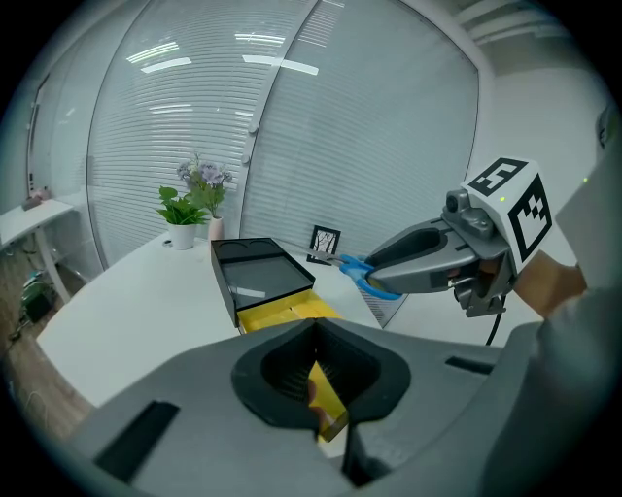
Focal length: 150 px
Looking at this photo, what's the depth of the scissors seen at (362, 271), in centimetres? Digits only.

15.1

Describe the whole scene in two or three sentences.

A white table stands in front of glass panels with blinds, holding an open black box with a yellow interior, a potted green plant and a vase of purple flowers. A gray gripper with a black-and-white marker cube on it reaches in from the right near a blue-handled tool. Another gripper fills the bottom of the view, and a second white table is off to the left.

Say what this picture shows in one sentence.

It shows a wide-angle view of grippers working at a white table with an open box, plants and a small framed item on it.

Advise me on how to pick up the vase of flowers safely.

Grip the vase gently, keeping it upright.

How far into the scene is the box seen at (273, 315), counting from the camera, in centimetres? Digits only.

31.2

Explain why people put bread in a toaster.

People toast bread to make it warm, browned and crisp.

